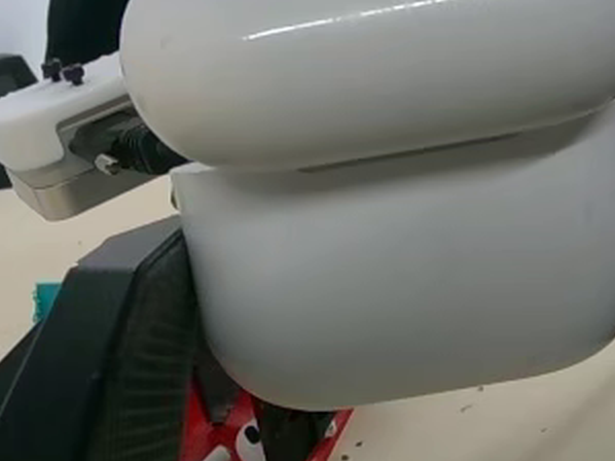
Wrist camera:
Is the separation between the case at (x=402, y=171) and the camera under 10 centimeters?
Yes

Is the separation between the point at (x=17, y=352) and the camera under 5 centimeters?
No

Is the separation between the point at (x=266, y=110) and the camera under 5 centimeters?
No

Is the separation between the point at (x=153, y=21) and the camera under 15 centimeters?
Yes

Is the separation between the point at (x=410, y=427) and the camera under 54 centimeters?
Yes

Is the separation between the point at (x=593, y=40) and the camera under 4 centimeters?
No

